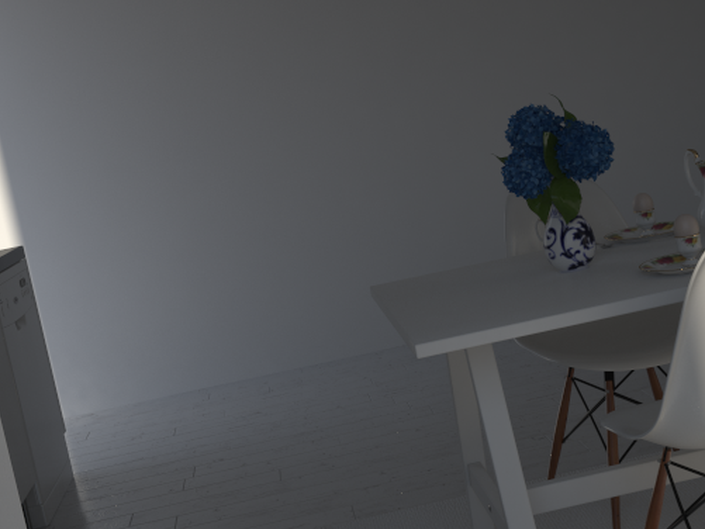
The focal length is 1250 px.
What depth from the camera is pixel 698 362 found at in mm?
1984

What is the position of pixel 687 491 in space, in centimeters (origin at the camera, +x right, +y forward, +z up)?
(82, 306, -56)

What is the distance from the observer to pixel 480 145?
218 inches

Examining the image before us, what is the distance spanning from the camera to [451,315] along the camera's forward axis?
2378 mm

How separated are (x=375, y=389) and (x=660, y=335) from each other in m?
2.00

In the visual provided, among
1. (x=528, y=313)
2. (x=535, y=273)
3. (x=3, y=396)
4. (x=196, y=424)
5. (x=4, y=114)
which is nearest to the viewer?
(x=528, y=313)

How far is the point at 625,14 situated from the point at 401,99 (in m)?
1.07

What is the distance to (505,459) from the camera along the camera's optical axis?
7.84 feet

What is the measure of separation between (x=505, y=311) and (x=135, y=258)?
3.40 m

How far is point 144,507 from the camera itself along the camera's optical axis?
154 inches

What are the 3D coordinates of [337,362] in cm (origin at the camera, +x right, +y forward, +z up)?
(-7, 554, -43)

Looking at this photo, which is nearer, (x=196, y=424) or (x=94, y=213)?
(x=196, y=424)

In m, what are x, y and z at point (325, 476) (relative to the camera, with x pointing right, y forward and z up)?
(-0.08, 3.84, -0.65)

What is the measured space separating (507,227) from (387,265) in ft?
7.94

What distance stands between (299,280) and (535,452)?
82.7 inches

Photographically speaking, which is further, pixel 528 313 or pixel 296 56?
pixel 296 56

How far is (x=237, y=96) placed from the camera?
5.43 meters

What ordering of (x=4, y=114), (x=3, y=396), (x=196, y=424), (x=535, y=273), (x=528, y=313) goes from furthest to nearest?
1. (x=4, y=114)
2. (x=196, y=424)
3. (x=3, y=396)
4. (x=535, y=273)
5. (x=528, y=313)

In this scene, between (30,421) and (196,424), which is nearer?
(30,421)

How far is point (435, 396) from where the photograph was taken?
15.0 ft

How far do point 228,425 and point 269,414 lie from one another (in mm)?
164

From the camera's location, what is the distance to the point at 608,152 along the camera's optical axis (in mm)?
2507

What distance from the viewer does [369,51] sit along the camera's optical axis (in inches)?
215
